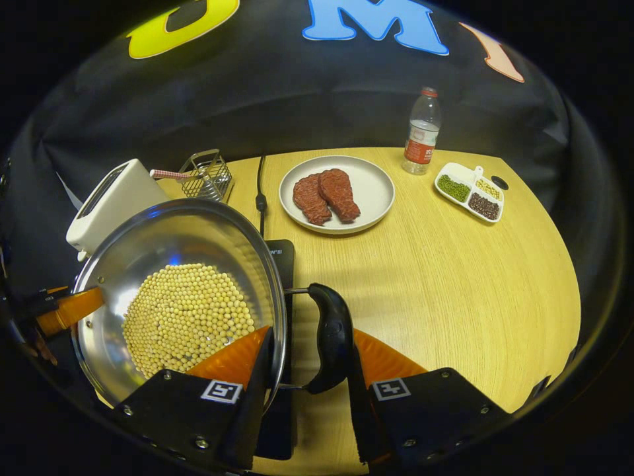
Please tell me the depth of point column 146, row 273 as seen from the camera. Reply in plain English.
21.3 cm from the camera.

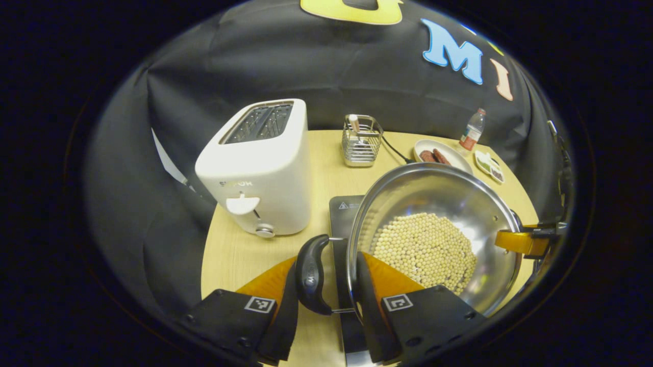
Please tell me the depth of point column 363, row 256 as seen from the camera. Reply in plain English.
13.0 cm from the camera.

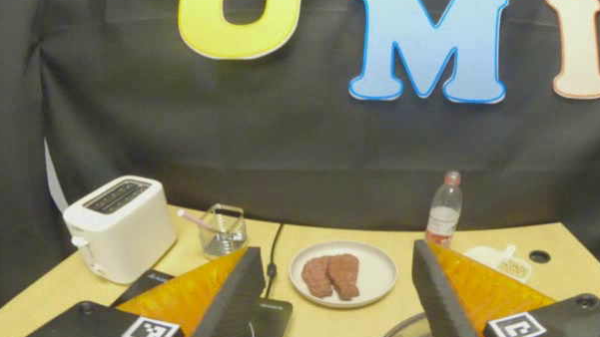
Please tell me the depth of point column 470, row 168 as seen from the camera. Reply in plain English.
68.5 cm from the camera.

